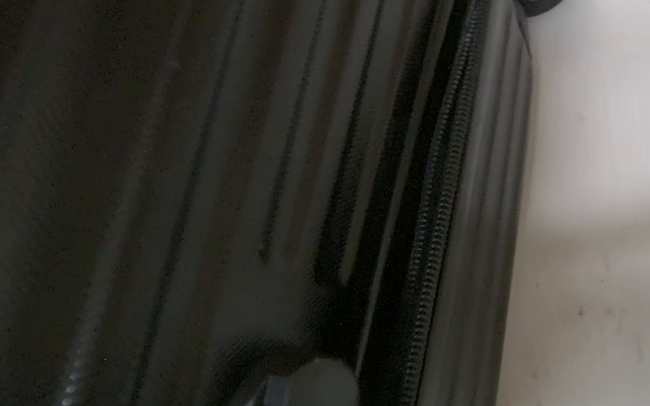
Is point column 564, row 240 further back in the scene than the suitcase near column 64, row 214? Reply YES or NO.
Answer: YES
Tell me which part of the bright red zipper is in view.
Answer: The zipper is black, not red.
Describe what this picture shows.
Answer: A blurry close-up shows a dark, ridged suitcase with a zipper along its side, next to a pale surface.
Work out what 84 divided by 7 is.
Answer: 84 divided by 7 is 12.
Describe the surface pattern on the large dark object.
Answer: Long parallel ridges
